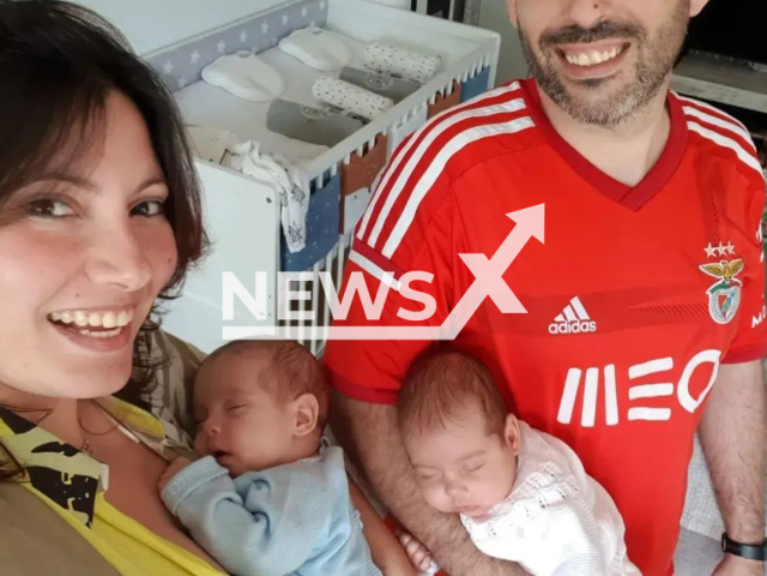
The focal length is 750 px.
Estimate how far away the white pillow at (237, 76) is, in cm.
242.2
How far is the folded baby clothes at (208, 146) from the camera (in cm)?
193.8
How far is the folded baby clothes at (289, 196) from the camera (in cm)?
181.8
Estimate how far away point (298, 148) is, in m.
2.141
